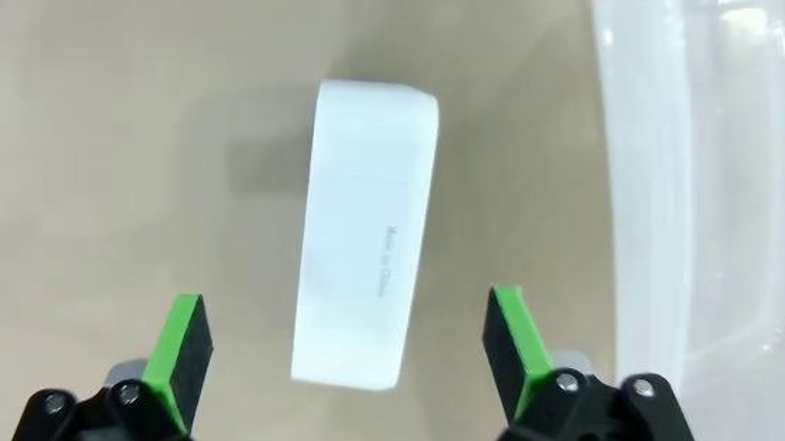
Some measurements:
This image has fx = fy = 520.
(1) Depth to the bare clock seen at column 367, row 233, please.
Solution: ~19.9cm.
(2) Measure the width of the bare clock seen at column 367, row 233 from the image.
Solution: ~4.6cm.
